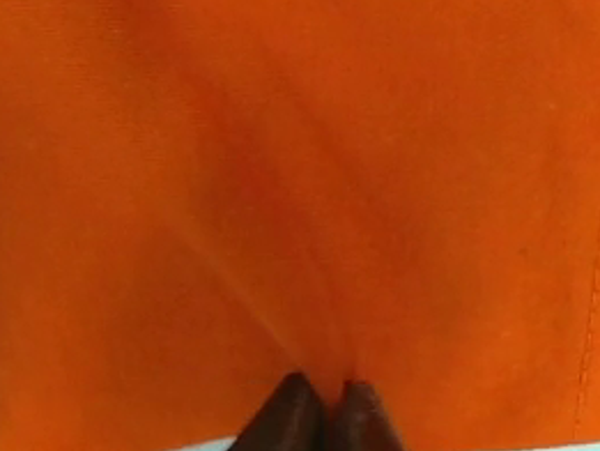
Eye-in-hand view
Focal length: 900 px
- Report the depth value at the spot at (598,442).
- 171 mm
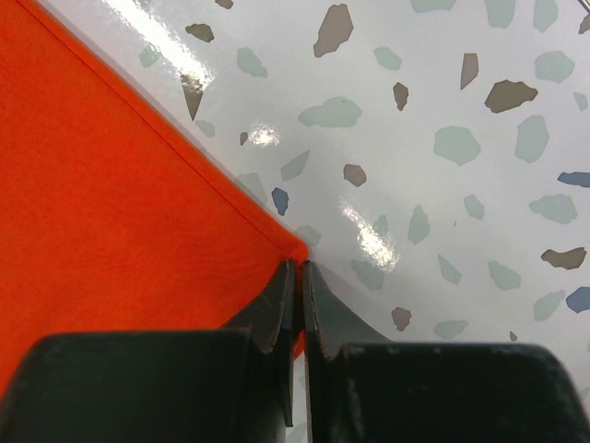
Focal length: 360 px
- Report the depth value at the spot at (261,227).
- 149 mm
